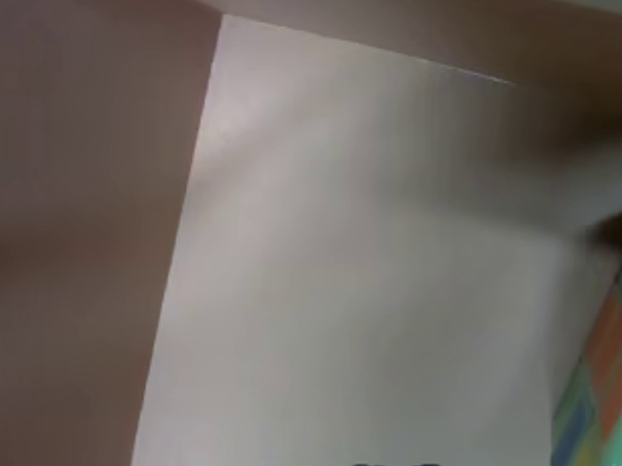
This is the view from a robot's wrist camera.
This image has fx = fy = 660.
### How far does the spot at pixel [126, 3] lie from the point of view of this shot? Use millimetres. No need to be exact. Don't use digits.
One hundred thirty millimetres.

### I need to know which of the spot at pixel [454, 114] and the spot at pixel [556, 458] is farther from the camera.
The spot at pixel [454, 114].

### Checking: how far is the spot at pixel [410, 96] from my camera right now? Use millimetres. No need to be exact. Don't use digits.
One hundred forty-nine millimetres.

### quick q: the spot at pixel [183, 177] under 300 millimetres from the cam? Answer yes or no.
Yes.

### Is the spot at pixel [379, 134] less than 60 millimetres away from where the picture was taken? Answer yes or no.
No.

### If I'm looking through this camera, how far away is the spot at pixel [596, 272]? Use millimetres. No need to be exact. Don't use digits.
One hundred thirty-eight millimetres.

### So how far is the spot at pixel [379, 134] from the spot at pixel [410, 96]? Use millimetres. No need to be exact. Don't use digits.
Eleven millimetres.

